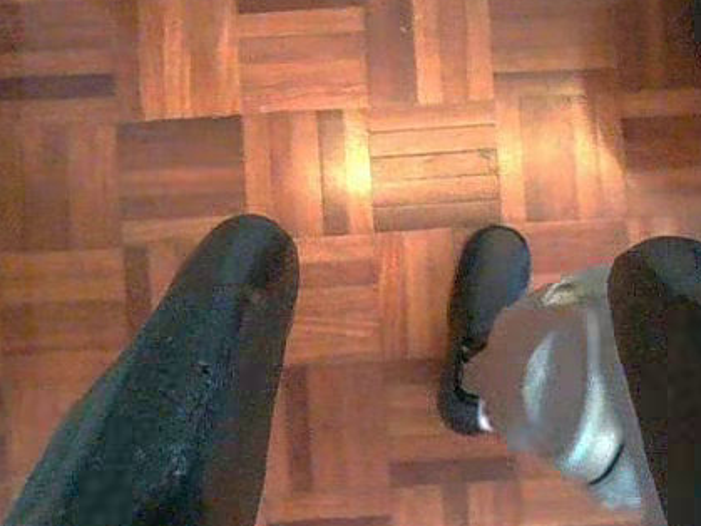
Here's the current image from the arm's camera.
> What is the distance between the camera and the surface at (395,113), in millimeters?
About 641 mm
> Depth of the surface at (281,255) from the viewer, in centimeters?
About 9.5 cm
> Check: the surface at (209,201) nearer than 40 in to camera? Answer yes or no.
Yes
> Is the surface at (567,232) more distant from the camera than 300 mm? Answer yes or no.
Yes
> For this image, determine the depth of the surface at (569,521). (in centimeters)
About 64.8 cm
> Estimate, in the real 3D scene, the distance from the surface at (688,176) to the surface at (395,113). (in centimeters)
About 29.3 cm
